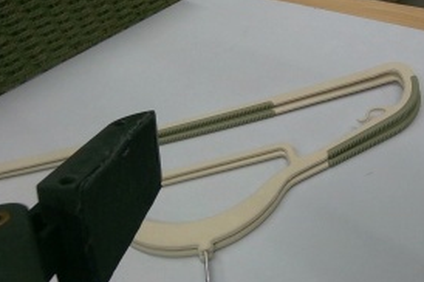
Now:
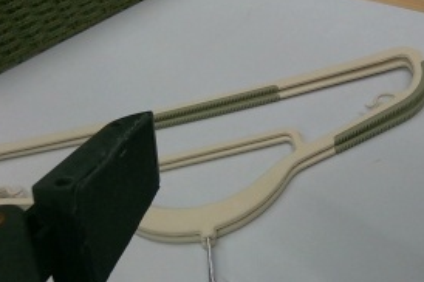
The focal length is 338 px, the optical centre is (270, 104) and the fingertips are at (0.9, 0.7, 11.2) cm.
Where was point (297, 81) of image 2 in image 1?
[293, 96]
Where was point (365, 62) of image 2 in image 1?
[358, 78]
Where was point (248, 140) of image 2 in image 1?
[243, 155]
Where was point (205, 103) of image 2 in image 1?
[201, 119]
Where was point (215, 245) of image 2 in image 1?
[212, 258]
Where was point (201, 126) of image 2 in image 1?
[198, 142]
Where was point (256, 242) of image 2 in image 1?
[252, 254]
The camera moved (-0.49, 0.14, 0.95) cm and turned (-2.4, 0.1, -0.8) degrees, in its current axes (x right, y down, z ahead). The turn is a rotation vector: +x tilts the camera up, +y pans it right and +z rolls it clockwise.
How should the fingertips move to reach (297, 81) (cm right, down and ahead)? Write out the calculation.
Same point in image 1: (293, 96)
Lens distortion: small
Without the rotation = (293, 96) rotated by (2.4, -0.1, 0.8) degrees = (293, 82)
Parallax in x = 293 - 297 = -4 px, too small to triangulate
Estimated depth: about 31.1 cm
Right of the camera = (x - centre x) * depth / focal length = (297 - 270) * 31.1 / 338 = 2.5 cm
Down from the camera = (y - centre y) * depth / focal length = (81 - 104) * 31.1 / 338 = -2.1 cm
From the fingertips = (right, down, depth) - fingertips = (2.5, -2.1, 31.1) - (0.9, 0.7, 11.2) = (1.6, -2.8, 19.9) cm
If I closed now, would that point be between the fingertips? no
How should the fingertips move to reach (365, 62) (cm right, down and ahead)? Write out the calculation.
Same point in image 1: (358, 78)
Lens distortion: small
Without the rotation = (358, 78) rotated by (2.4, -0.1, 0.8) degrees = (358, 65)
Parallax in x = 358 - 365 = -7 px, too small to triangulate
Estimated depth: about 31.4 cm
Right of the camera = (x - centre x) * depth / focal length = (365 - 270) * 31.4 / 338 = 8.8 cm
Down from the camera = (y - centre y) * depth / focal length = (62 - 104) * 31.4 / 338 = -3.9 cm
From the fingertips = (right, down, depth) - fingertips = (8.8, -3.9, 31.4) - (0.9, 0.7, 11.2) = (7.9, -4.6, 20.2) cm
If I closed now, would that point be between the fingertips? no
